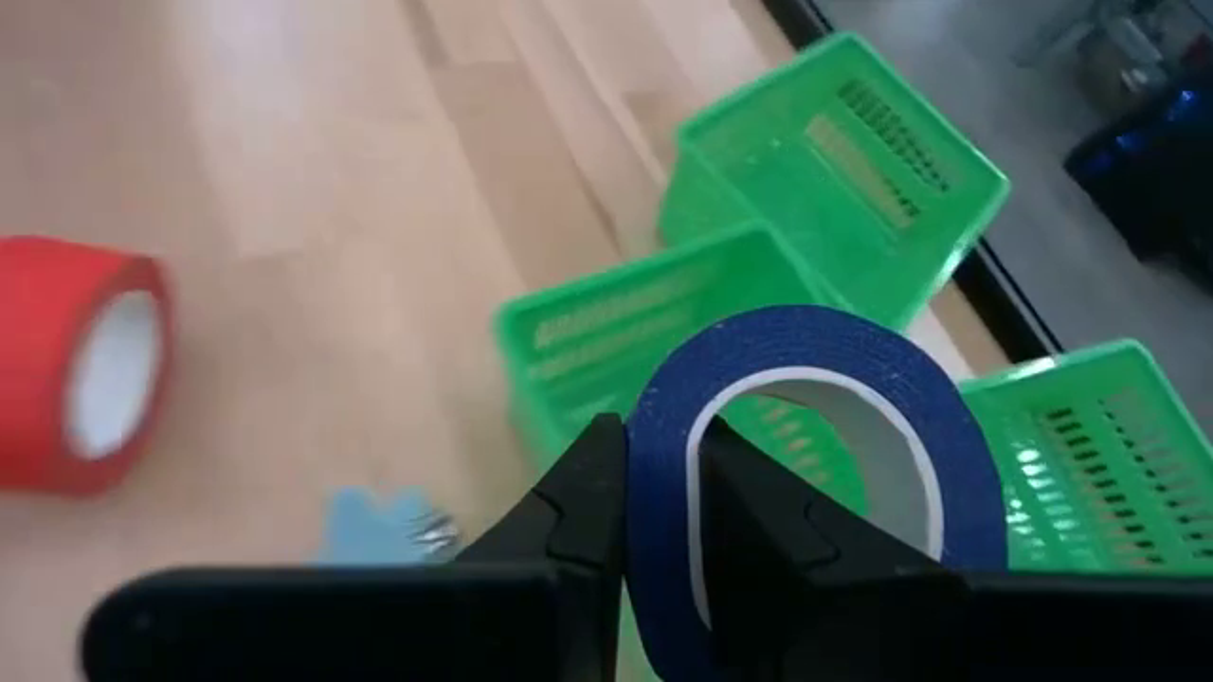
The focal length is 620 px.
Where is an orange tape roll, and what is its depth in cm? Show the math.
Pixel: (86, 311)
Edges: (86, 247), (86, 493)
Span in pixels = 493 - 247 = 246 px
Actual span ≈ 5.9 cm
Distance from the camera = focal length * actual span / span in pixels = 620 * 5.9 / 246 = 14.9 cm
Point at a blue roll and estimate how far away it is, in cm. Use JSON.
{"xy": [802, 353], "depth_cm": 10.9}
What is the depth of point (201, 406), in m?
0.186
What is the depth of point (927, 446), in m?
0.103
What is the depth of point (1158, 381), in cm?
26.9
